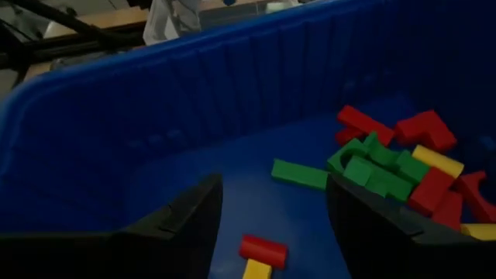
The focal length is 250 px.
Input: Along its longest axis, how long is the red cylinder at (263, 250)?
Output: about 5.7 cm
